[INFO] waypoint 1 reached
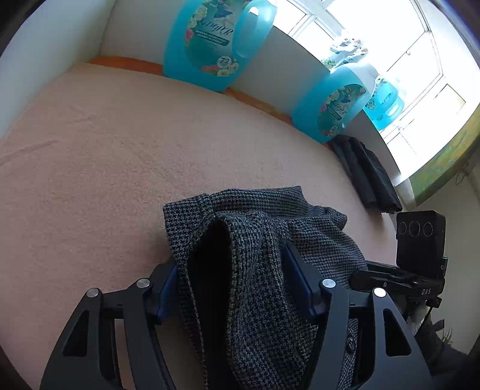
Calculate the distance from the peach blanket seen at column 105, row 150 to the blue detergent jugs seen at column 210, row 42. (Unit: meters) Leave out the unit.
0.246
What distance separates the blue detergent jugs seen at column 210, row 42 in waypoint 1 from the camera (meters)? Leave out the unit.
0.222
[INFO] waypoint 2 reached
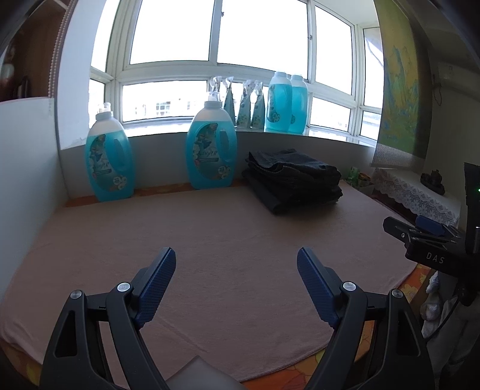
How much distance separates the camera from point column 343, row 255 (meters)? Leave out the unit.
0.328
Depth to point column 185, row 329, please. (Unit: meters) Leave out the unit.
0.191
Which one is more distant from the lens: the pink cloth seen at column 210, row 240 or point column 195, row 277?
pink cloth seen at column 210, row 240
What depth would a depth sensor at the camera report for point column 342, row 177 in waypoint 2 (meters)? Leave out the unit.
0.874
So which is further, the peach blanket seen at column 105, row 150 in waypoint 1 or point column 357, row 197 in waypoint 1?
point column 357, row 197 in waypoint 1
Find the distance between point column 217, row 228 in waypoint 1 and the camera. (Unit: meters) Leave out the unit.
0.095
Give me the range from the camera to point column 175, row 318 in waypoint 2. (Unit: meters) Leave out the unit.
0.202
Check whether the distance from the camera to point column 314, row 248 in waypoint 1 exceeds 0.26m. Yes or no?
no
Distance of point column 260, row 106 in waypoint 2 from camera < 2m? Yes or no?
yes
